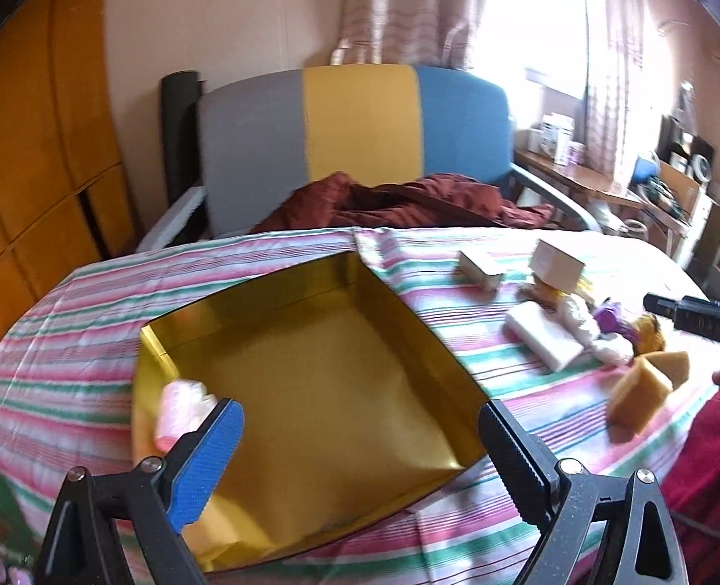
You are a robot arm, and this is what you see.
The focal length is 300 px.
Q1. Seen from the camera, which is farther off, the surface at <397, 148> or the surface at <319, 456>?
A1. surface at <397, 148>

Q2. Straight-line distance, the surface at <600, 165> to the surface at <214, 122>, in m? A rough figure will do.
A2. 1.80

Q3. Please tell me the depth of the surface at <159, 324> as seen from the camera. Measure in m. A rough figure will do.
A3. 0.30

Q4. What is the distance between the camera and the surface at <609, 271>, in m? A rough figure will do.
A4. 0.45

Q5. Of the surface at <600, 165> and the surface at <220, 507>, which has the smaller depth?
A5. surface at <220, 507>

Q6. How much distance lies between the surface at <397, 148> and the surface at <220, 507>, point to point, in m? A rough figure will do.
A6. 1.02

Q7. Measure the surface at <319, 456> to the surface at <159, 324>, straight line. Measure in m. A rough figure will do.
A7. 0.23

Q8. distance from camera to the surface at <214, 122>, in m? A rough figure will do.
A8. 0.83

